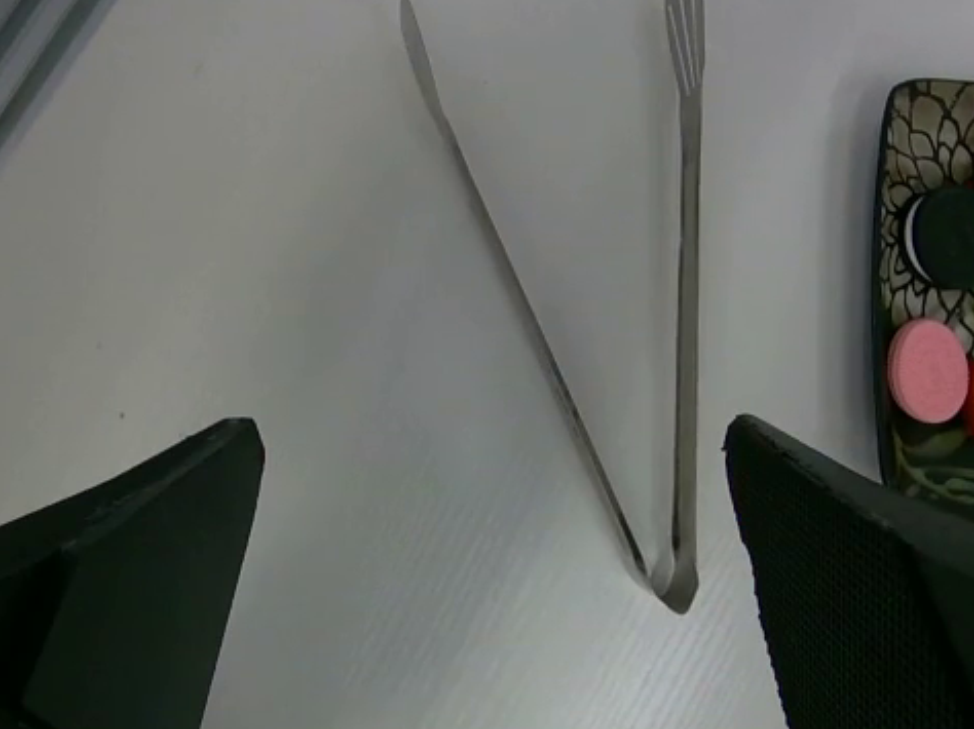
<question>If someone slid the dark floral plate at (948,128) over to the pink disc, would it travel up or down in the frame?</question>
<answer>Down</answer>
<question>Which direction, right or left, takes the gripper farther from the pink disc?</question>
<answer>Left</answer>
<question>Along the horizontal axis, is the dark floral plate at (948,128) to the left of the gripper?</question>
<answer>No</answer>
